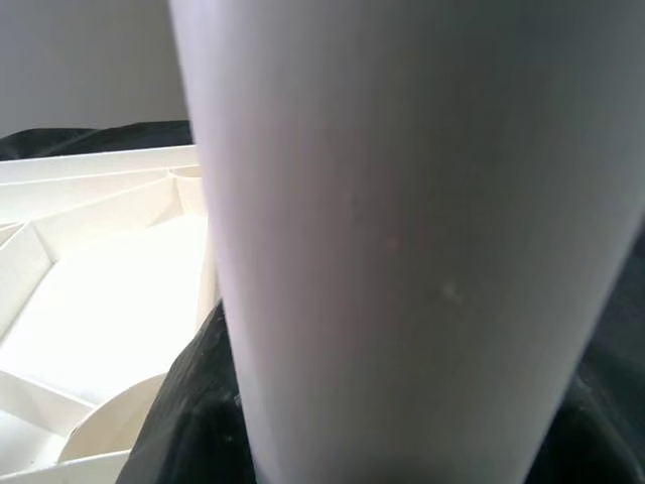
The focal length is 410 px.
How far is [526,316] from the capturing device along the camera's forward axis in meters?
0.05

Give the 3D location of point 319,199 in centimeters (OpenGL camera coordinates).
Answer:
(0.0, 0.4, -4.6)

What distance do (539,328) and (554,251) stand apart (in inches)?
0.44

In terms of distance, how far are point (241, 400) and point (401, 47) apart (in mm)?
52

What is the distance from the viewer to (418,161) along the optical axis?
4.2cm

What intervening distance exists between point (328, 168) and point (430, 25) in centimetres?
1.7

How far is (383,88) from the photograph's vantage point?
40mm

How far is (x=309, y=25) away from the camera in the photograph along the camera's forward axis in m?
0.04

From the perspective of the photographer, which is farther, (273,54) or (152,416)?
(152,416)

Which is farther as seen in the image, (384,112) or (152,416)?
(152,416)

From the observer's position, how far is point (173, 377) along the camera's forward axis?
6.7 cm

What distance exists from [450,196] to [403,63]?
0.56 inches

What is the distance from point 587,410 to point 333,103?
59 millimetres

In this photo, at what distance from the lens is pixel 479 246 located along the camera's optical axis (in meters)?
0.04

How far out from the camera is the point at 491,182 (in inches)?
1.65

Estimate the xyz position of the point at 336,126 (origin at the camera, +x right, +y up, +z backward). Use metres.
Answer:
(0.001, 0.011, -0.042)

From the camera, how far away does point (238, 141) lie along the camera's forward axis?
4.9cm

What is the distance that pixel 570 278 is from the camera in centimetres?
5.0

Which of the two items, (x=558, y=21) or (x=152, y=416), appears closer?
(x=558, y=21)

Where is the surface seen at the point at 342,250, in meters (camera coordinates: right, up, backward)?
(0.002, -0.002, -0.047)
